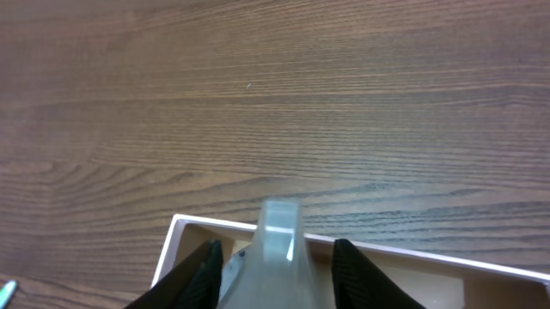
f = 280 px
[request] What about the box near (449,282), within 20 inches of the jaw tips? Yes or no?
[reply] Yes.
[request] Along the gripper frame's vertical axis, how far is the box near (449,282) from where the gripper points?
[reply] 4.0 inches down.
